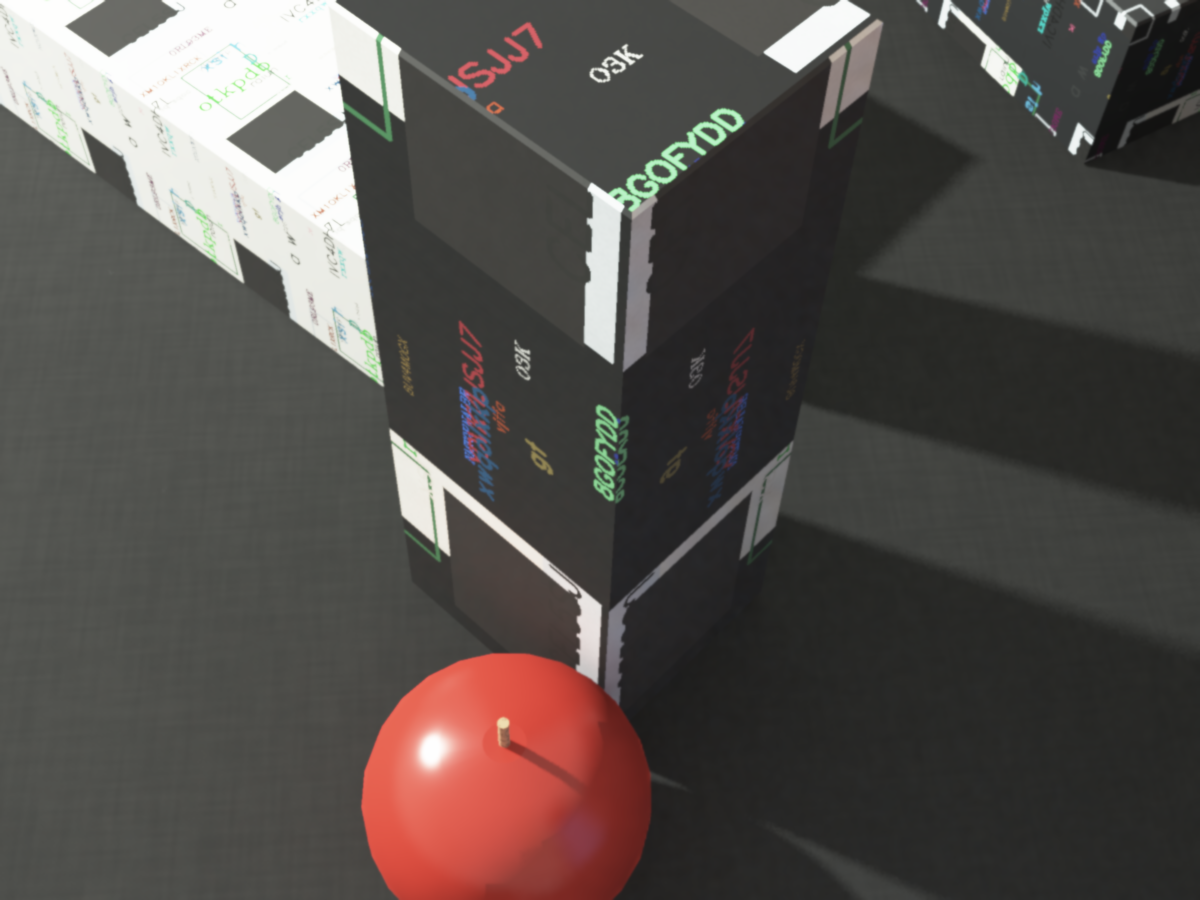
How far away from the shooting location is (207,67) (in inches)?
18.91

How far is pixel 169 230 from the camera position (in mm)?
523

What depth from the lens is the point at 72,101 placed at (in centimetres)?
50.9

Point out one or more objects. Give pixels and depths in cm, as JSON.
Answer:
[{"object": "box", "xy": [597, 299], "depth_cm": 27.9}]

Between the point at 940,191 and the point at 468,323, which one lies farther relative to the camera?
the point at 940,191

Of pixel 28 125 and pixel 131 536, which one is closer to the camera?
pixel 131 536

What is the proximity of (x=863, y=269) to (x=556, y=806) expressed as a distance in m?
0.236

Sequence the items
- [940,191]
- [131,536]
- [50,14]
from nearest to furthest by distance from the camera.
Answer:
[131,536] < [50,14] < [940,191]

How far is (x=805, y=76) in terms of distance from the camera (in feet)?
0.902

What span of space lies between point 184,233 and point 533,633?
198 mm

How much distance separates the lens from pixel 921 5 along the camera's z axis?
59.2 centimetres

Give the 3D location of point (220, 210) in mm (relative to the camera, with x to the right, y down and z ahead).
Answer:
(-114, -72, 486)

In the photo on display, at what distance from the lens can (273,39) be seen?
19.21 inches

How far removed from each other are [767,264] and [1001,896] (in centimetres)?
18.8

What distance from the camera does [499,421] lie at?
1.118 ft

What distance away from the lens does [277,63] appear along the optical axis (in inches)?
18.97

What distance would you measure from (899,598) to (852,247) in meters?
0.131

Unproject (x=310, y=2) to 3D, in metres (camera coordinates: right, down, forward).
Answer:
(-0.089, -0.138, 0.498)
